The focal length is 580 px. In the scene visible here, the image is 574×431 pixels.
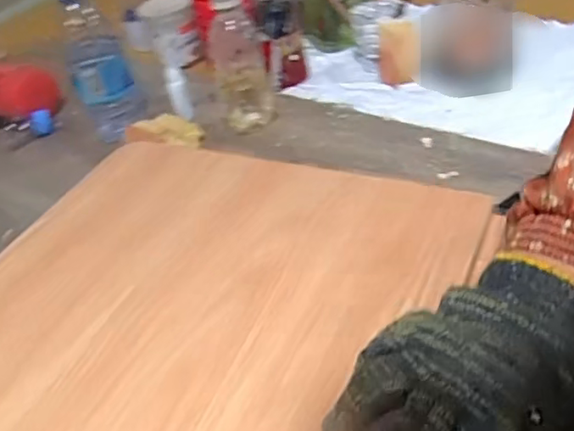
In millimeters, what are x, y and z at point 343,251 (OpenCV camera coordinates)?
(44, 28, 453)

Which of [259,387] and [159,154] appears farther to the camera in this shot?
[159,154]

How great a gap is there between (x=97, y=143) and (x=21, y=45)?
19.09 inches

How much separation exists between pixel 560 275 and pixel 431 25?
0.42 metres

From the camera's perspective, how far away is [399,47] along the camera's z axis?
26.91 inches

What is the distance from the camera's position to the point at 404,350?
1.003 ft

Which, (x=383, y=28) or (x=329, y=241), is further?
(x=383, y=28)

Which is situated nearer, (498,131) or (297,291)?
(297,291)

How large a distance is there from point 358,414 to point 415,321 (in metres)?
0.06

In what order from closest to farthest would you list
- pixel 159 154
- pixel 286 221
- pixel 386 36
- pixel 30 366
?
pixel 30 366 < pixel 286 221 < pixel 159 154 < pixel 386 36

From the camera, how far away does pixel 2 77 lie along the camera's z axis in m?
0.74

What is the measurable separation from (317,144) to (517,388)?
42.0 cm

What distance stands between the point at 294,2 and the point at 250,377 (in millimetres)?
591

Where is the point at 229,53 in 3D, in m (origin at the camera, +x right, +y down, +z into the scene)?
(-0.062, -0.174, 0.621)

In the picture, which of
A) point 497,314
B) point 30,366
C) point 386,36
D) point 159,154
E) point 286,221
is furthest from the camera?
point 386,36

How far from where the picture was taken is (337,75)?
77.8cm

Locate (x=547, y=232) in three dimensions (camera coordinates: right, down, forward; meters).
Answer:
(0.146, 0.010, 0.331)

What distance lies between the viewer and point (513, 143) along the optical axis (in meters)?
0.60

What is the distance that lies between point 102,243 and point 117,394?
156mm

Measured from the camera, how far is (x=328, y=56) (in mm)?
822

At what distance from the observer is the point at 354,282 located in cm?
42.7

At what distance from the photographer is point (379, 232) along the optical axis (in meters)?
0.47

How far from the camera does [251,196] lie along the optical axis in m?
0.52
